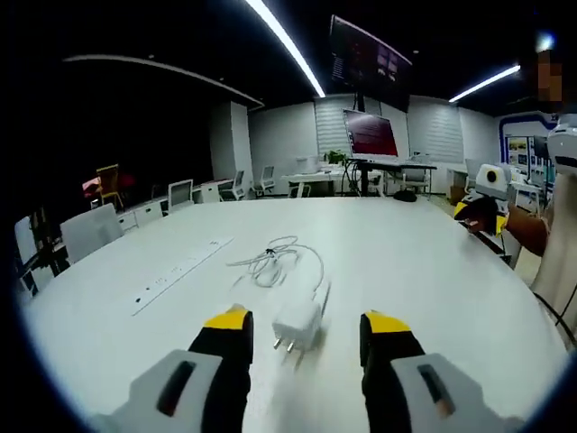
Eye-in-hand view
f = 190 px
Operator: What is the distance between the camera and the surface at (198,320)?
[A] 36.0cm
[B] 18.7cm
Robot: [B]
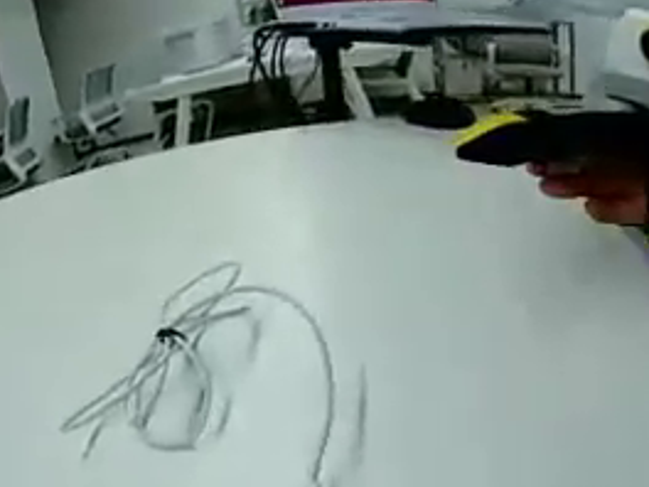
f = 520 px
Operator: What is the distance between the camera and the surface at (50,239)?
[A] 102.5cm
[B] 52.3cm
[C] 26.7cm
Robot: [B]
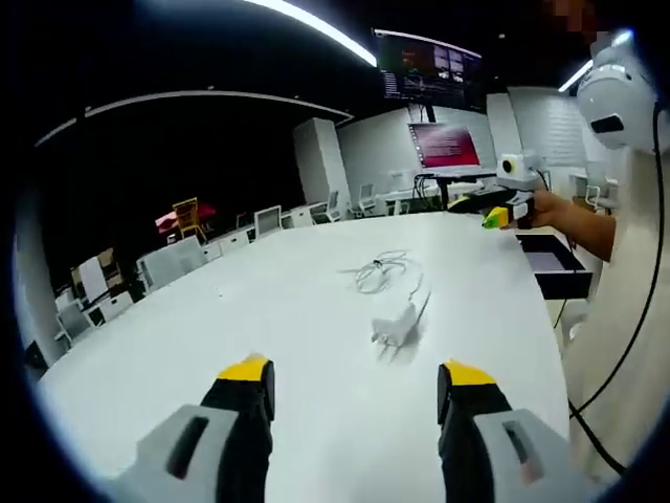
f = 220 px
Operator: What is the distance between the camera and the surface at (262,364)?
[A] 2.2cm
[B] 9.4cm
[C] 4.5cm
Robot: [B]
